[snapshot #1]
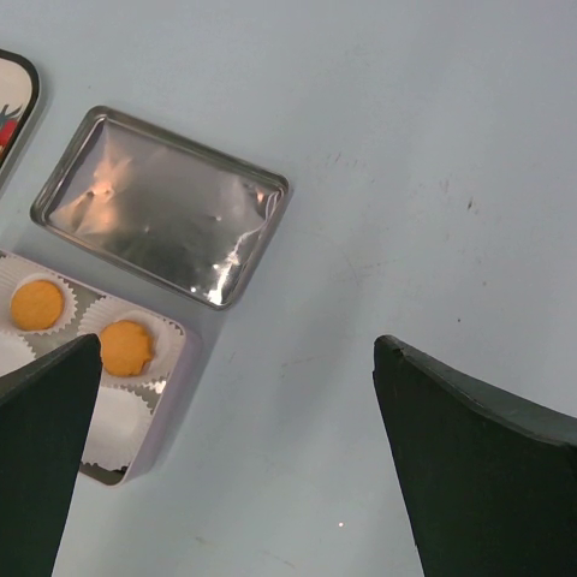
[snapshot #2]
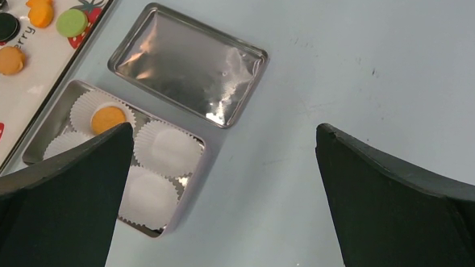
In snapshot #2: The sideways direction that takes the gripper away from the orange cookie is right.
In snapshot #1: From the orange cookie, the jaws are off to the right as seen in the photo.
